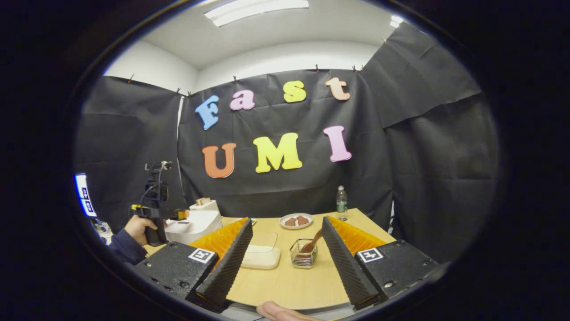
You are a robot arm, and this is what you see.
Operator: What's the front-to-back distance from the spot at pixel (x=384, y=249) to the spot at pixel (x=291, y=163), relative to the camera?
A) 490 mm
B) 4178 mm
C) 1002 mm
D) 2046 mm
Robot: C
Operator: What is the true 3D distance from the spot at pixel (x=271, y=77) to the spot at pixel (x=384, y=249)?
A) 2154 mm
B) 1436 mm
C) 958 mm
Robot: B
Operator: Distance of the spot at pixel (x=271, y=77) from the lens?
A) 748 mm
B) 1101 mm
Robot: B
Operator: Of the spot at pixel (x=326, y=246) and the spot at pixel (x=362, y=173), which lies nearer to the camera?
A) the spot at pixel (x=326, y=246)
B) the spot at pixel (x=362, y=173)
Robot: A
